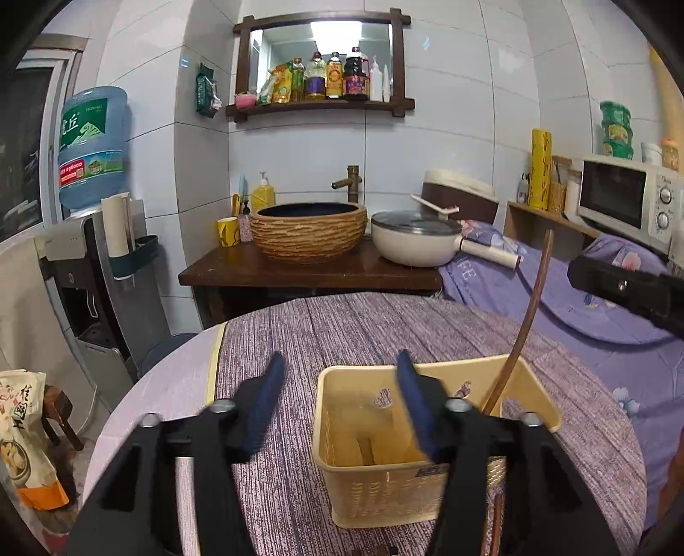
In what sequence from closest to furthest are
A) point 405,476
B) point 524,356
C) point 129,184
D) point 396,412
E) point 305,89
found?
1. point 405,476
2. point 396,412
3. point 524,356
4. point 129,184
5. point 305,89

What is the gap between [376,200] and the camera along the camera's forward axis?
1.058 meters

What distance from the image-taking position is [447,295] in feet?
2.232

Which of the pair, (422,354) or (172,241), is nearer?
(422,354)

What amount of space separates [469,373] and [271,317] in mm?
384

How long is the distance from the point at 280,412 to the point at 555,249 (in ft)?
3.880

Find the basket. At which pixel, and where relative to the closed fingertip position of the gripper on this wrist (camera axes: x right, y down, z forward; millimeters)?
(428, 501), offset (59, 109, -4)

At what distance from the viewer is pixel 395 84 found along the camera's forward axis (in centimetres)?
81.4

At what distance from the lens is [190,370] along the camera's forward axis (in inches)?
13.31

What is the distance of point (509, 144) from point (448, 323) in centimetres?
103.2

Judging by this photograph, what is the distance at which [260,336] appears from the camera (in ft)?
1.388

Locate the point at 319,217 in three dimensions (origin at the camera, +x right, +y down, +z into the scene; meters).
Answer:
(-0.059, -0.186, 0.682)

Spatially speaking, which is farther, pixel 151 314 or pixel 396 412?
pixel 151 314

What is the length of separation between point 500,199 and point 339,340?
3.557 feet

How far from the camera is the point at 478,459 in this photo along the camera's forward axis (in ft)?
0.169

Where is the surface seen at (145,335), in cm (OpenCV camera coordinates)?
(-69.1, 16.7, 72.9)

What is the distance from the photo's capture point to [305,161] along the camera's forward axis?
99.3 centimetres

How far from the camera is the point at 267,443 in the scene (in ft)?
0.817
